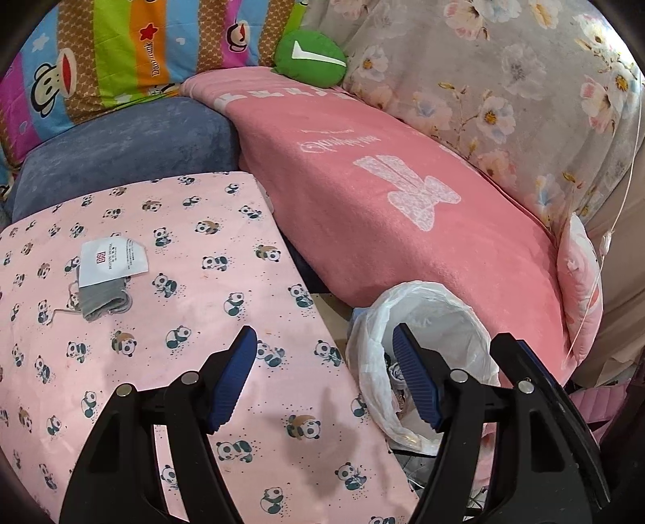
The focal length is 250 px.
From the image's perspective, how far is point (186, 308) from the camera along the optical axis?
25.6cm

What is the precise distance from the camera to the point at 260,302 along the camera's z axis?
0.957 ft

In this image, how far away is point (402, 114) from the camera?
0.909 m

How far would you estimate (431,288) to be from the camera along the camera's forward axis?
36.1cm

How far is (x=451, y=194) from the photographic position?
22.28 inches

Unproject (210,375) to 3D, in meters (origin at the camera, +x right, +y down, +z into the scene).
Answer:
(-0.043, 0.043, 0.080)

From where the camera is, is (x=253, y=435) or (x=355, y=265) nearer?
(x=253, y=435)

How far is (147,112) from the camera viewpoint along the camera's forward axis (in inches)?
22.20

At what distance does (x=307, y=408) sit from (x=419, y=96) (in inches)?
42.94

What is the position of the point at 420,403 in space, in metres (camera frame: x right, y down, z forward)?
(0.037, 0.054, 0.078)

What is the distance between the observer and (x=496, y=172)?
29.48 inches

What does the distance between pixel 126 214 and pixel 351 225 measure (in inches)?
15.90

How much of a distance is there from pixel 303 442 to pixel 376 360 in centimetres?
12.3

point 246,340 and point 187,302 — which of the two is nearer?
point 246,340

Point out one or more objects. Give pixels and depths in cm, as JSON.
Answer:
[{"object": "pink panda-print table cover", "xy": [162, 363], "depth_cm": 20.7}, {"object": "pink blanket", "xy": [383, 194], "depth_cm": 44.1}, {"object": "blue cushion", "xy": [133, 148], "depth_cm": 44.1}, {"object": "green round cushion", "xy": [311, 57], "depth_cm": 85.3}, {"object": "white plastic bag", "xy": [451, 330], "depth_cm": 39.2}, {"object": "white paper packet", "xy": [112, 258], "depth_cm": 23.6}]

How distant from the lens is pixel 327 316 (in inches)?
22.63

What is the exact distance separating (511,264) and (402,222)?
12.44 inches

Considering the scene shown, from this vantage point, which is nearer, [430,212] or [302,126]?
[430,212]
